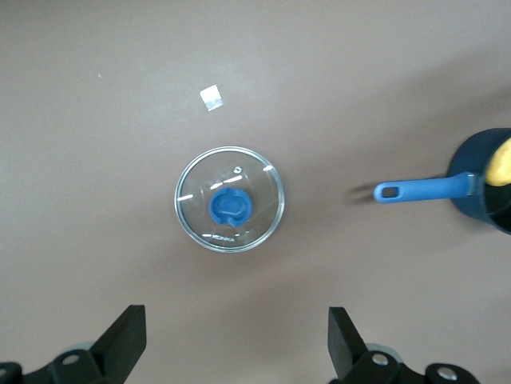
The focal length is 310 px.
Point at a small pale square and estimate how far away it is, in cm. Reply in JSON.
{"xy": [211, 98], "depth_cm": 46.3}
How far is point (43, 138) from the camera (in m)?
0.448
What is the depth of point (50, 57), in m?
0.430
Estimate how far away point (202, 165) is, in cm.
48.0
